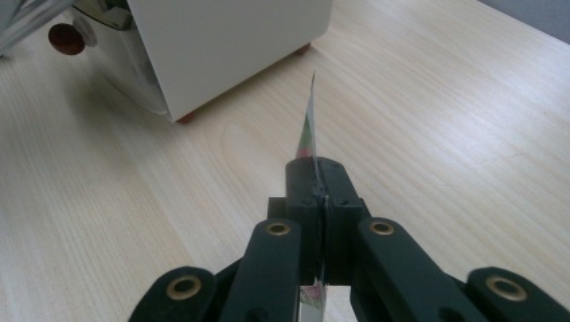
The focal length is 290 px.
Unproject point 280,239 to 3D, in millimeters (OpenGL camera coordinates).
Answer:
(-1, -18, -68)

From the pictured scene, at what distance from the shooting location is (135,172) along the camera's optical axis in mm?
186

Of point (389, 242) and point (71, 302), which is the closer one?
point (389, 242)

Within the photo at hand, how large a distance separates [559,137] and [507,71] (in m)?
0.078

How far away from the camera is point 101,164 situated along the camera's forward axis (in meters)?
0.188

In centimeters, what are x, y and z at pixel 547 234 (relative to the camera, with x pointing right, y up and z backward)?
(16.2, -4.5, -17.8)

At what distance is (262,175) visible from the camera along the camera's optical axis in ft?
0.624

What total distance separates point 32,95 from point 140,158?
10.8cm

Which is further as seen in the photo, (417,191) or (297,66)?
(297,66)

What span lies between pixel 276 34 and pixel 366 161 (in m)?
0.109

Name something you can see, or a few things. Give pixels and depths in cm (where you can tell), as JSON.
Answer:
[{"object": "table", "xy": [471, 134], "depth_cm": 22.0}, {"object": "thin flat packet", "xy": [308, 126]}]

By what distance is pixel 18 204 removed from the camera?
17.0 cm

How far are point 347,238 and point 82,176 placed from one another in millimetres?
177

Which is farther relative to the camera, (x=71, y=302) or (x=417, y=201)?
(x=417, y=201)

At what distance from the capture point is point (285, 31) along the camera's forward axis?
8.30 inches

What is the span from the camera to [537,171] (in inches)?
8.06

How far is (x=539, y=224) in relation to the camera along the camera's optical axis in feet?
0.595

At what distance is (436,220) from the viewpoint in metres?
0.179
